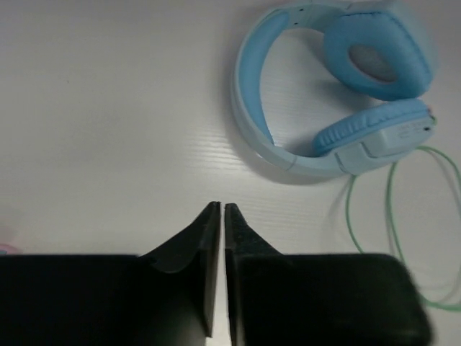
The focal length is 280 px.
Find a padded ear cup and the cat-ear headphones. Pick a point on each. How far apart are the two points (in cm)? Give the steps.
Padded ear cup: pixel (351, 129), depth ≈ 24.7 cm
Cat-ear headphones: pixel (379, 50), depth ≈ 26.5 cm
Offset in the image plane ≈ 8.6 cm
Depth offset = 26.5 - 24.7 = 1.8 cm
Straight-line distance = √(offset in the image plane² + depth offset²) = √(8.6² + 1.8²) = 8.8 cm
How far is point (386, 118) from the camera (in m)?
0.240
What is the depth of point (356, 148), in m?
0.248
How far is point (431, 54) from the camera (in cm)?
26.7
